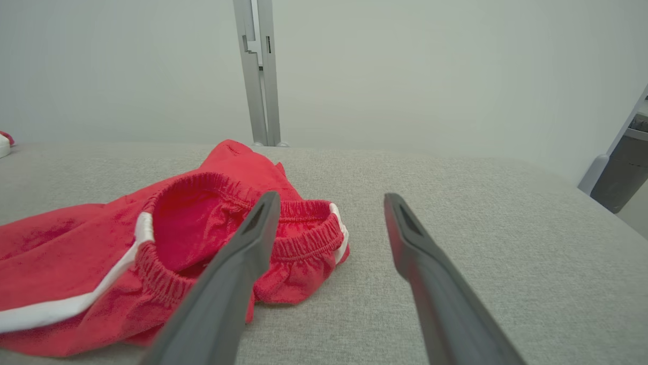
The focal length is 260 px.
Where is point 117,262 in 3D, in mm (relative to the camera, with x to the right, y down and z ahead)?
(-133, 51, 166)

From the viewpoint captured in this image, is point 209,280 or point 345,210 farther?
point 345,210

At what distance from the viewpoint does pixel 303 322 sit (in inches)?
7.28

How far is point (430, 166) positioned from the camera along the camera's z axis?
38.1 cm

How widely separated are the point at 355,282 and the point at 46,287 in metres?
0.217

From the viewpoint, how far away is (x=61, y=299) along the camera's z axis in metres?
0.163

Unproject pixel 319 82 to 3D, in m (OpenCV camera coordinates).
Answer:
(-0.009, -0.244, 0.640)

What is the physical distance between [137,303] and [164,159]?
27.5 centimetres

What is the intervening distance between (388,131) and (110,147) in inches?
23.54

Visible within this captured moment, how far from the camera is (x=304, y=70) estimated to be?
2.051ft

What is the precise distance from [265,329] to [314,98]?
1.882 feet

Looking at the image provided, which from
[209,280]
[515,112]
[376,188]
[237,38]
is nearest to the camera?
[209,280]

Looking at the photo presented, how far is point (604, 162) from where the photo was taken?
2.440 ft

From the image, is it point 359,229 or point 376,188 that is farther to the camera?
point 376,188

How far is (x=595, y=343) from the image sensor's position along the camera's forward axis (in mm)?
178

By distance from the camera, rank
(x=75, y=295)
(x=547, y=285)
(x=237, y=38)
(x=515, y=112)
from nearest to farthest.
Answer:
(x=75, y=295), (x=547, y=285), (x=237, y=38), (x=515, y=112)

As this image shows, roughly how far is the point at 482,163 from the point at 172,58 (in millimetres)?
691

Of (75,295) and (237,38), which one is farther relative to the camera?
(237,38)

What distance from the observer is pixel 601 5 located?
543 millimetres

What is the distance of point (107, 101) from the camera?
0.667m

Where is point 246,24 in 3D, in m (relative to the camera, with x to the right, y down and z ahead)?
(-0.173, -0.352, 0.575)

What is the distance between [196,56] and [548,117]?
90.6 centimetres

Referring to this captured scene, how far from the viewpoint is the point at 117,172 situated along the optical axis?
335 millimetres
